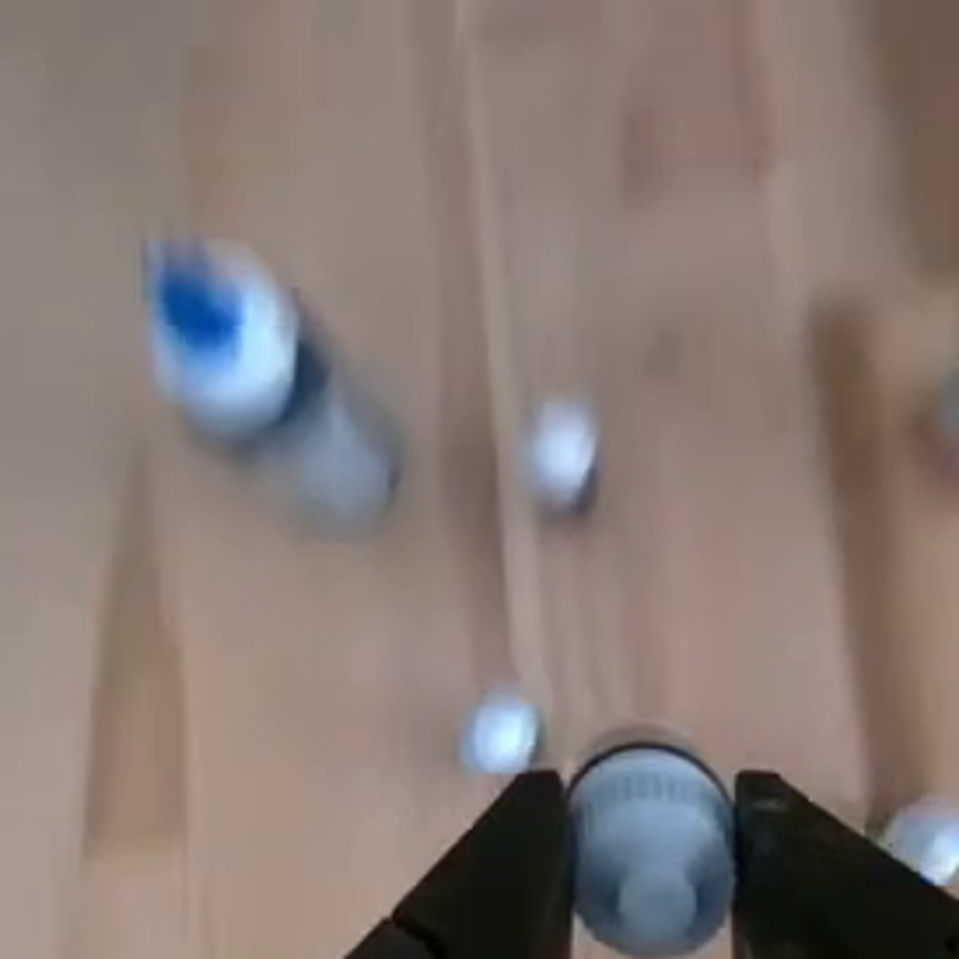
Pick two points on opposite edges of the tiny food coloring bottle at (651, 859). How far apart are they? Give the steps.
Real span ~ 2.0 cm
Edge pixels: (651, 743), (651, 957)
Apparent span = 957 - 743 = 214 px
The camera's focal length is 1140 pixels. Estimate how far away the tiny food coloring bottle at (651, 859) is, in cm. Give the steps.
Distance from the camera = focal length * real span / apparent span = 1140 * 2.0 / 214 = 10.7 cm
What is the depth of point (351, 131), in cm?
34.0
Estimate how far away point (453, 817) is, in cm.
30.1
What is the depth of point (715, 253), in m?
0.32
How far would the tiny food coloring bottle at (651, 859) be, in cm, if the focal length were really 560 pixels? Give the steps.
Distance from the camera = focal length * real span / apparent span = 560 * 2.0 / 214 = 5.2 cm
